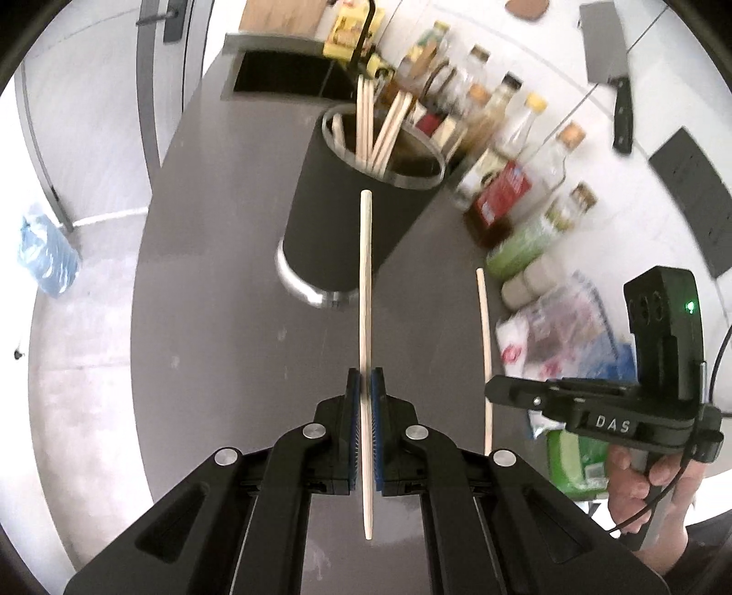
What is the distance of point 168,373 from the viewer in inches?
7.98

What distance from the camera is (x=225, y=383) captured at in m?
0.22

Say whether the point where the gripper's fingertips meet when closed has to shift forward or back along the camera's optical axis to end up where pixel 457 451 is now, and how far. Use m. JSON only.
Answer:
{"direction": "back", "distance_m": 0.063}

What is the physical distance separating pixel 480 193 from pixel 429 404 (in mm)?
340

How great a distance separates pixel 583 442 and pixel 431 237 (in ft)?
1.24

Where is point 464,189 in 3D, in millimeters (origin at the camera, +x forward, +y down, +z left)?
(427, -196, -163)

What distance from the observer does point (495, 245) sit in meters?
0.43

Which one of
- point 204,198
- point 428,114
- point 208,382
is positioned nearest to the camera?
point 208,382

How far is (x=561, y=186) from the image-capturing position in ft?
1.02

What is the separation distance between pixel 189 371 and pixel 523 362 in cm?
37.6

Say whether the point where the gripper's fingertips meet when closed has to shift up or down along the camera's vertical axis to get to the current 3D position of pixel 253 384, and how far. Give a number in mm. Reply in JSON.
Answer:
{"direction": "down", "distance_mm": 35}

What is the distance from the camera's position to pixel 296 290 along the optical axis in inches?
11.15

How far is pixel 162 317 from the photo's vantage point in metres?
0.22

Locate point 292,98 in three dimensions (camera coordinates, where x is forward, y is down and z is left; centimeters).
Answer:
(45.2, -42.9, 15.4)

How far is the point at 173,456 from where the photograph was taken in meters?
0.17

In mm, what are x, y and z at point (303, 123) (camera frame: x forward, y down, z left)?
(419, -325, 115)

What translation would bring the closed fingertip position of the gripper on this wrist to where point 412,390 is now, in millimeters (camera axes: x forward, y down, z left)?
(155, 54, -47)

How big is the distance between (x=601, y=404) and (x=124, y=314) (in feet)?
4.71

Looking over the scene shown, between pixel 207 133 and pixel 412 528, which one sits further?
pixel 207 133

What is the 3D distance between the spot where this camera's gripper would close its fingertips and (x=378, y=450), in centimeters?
5.8

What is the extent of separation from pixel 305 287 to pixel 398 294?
112mm

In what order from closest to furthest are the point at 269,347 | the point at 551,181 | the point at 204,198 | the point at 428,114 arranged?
the point at 269,347 → the point at 204,198 → the point at 551,181 → the point at 428,114

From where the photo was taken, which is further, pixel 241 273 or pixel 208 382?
pixel 241 273

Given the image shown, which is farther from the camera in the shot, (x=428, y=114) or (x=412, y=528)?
(x=428, y=114)

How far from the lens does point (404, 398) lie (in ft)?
0.92

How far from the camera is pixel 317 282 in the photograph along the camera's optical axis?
0.891ft

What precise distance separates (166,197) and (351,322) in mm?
282
